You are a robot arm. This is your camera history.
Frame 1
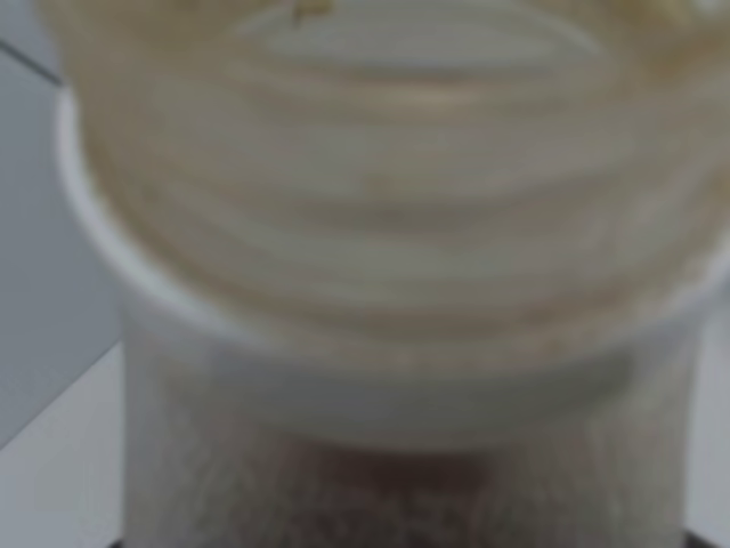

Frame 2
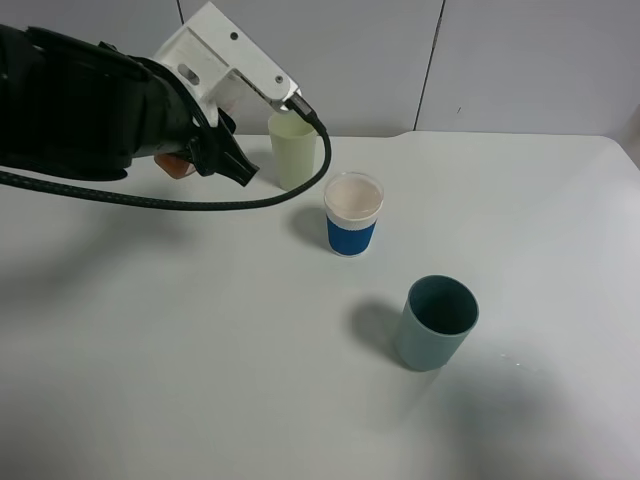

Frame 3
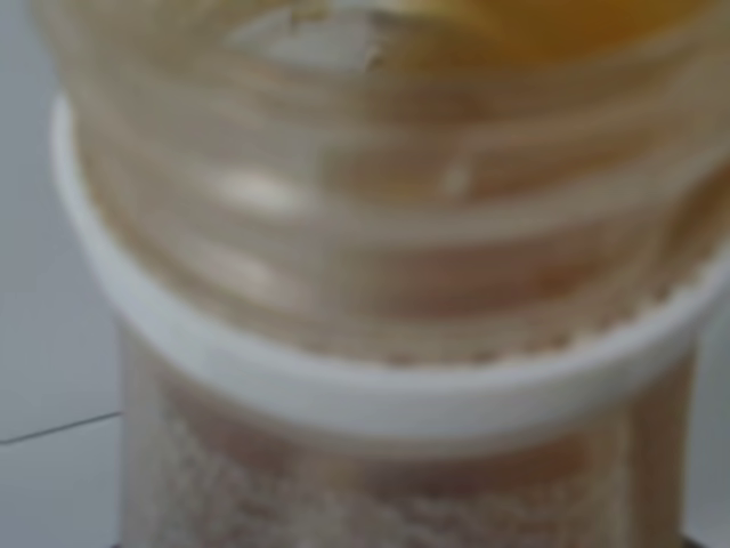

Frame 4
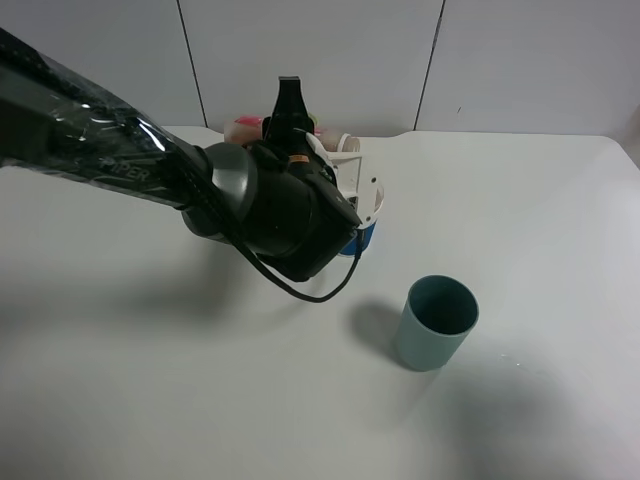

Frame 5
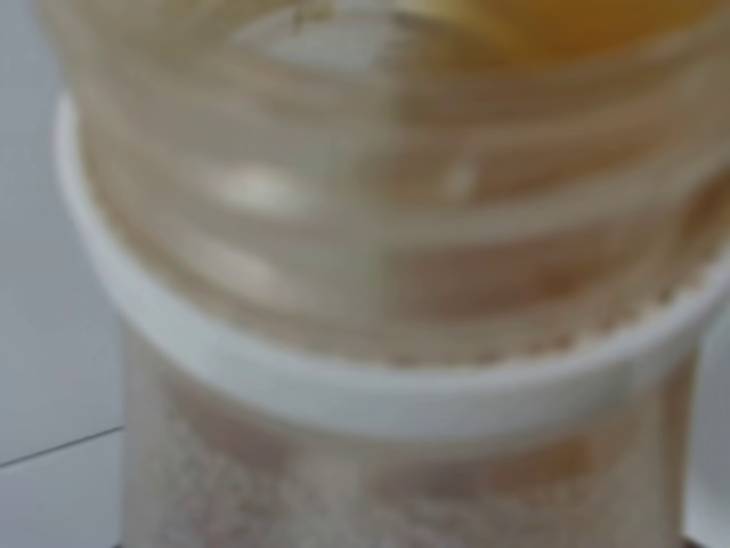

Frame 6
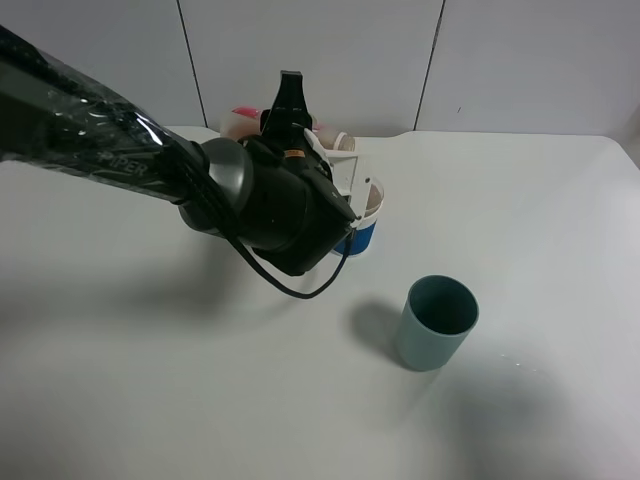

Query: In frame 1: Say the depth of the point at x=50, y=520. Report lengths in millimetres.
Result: 422 mm
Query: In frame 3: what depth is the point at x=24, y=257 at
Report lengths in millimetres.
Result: 325 mm
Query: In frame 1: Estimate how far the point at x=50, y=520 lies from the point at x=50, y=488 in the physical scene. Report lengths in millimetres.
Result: 21 mm
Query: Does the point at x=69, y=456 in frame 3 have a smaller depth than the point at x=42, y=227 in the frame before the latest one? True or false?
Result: false
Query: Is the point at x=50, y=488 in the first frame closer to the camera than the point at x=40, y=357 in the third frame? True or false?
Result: false
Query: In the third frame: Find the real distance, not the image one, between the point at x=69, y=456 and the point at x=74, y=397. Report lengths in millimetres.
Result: 33 mm
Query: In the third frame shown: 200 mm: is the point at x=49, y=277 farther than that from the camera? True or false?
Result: true
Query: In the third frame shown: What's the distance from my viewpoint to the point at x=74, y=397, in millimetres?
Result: 364 mm
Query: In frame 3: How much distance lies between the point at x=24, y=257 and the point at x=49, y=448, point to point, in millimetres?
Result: 109 mm
